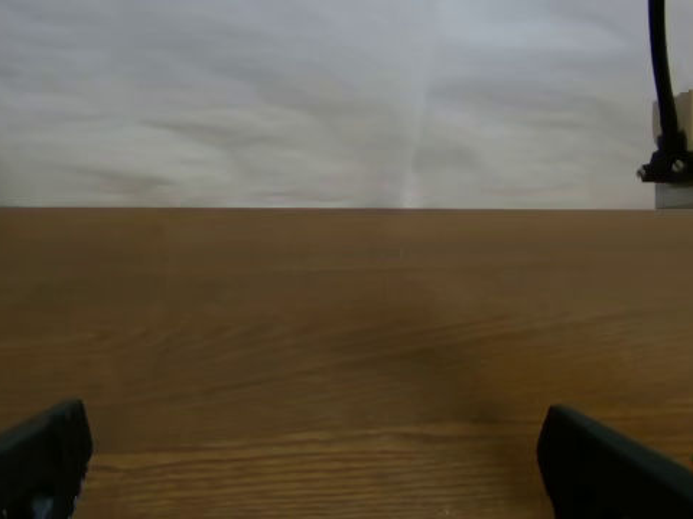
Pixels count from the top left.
Q: Range to the plain whitish backdrop near 218,100? No need to be exact. Say it as you would aloud.
A: Fifty-seven centimetres
Q: Pixel 347,392 nearer to the lens than pixel 501,214? Reply YES or NO.
A: YES
Q: What is the true 3D distance from the plain whitish backdrop near 218,100 to pixel 160,26? No need to be exact. Say it as you would aloud.
A: Ten centimetres
Q: Which is at less depth: pixel 160,26 or pixel 545,163?
A: Pixel 160,26
Q: How do pixel 365,346 and pixel 41,189 compare, which is closer to the camera?
A: Pixel 365,346
Q: How much distance separates the camera from pixel 465,90? No need to be exact. Say it as you would aloud.
A: Sixty-three centimetres
